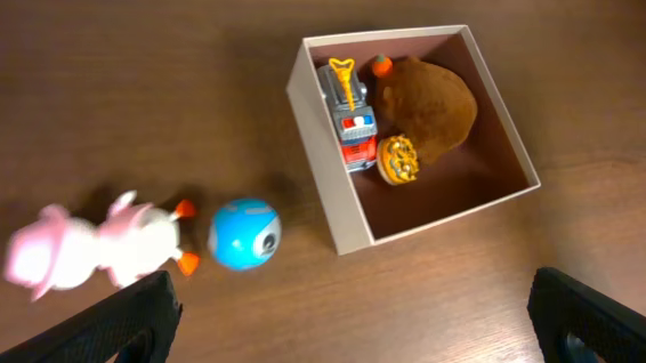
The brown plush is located 31 centimeters from the end effector's fingertips.
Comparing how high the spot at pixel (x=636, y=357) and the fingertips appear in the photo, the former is lower.
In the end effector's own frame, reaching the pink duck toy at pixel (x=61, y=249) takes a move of 21 centimeters left, 10 centimeters down and 13 centimeters forward.
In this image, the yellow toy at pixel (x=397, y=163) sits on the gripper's right.
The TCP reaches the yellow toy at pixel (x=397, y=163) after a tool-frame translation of 4 centimeters right, 10 centimeters down and 27 centimeters forward.
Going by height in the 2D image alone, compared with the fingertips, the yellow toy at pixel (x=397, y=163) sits higher.
